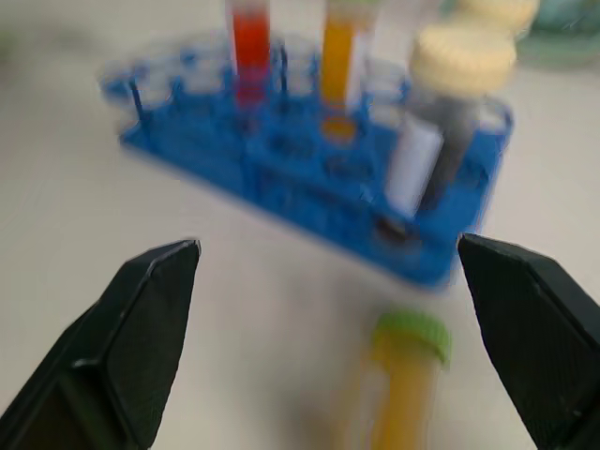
**is point (293, 107) further away than 10 cm from cam**
Yes.

**Tell me if point (355, 168) is nearer to the camera than 10 cm.**
No.

**What's the depth to point (434, 187), in centimetres?**
16.2 cm or so.

**So how far is point (427, 267) from point (434, 187), in centimetres?**
I'd say 5.0 cm.

